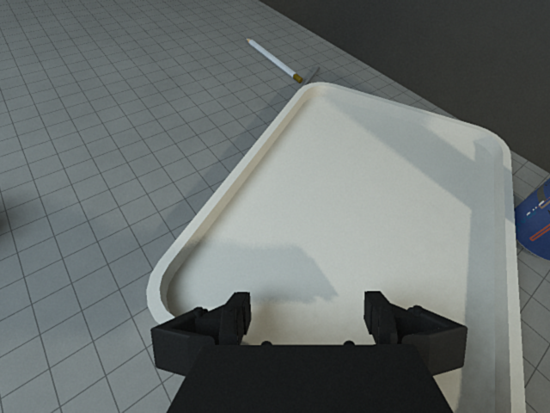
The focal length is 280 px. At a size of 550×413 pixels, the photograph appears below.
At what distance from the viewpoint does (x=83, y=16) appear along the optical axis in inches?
17.49

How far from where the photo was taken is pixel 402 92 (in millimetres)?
340

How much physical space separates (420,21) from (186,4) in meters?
0.480

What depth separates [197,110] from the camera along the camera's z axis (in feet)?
1.022

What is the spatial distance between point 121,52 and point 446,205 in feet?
1.395

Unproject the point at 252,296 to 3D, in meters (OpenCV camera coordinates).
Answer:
(-0.014, 0.059, 0.187)

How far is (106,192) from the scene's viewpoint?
24.4 cm

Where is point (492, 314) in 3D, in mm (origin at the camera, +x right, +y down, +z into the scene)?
(146, 72, 176)

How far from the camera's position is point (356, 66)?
1.232 ft

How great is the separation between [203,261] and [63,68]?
32.1 centimetres

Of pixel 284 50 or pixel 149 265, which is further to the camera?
pixel 284 50

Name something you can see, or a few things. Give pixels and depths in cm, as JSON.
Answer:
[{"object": "tray", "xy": [359, 229], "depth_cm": 21.7}, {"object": "pencil", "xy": [276, 61], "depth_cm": 36.7}]

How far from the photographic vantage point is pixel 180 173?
0.842 feet

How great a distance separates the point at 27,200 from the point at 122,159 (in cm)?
7.3

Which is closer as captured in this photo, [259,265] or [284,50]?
[259,265]

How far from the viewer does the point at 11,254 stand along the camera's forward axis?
0.693 ft

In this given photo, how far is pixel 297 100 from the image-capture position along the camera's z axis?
297 mm
